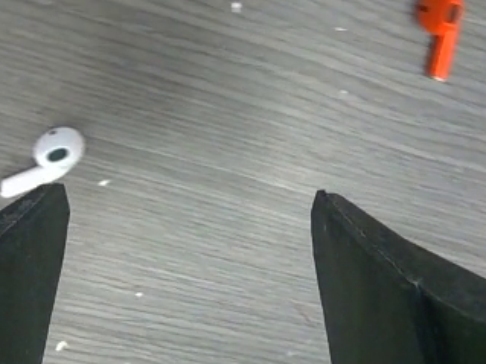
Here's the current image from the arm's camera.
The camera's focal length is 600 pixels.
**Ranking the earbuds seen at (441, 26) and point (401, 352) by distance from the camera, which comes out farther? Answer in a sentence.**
The earbuds seen at (441, 26) are the more distant one.

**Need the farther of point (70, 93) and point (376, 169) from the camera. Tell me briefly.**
Point (376, 169), by depth.

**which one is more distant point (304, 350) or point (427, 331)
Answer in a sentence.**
Point (304, 350) is deeper.

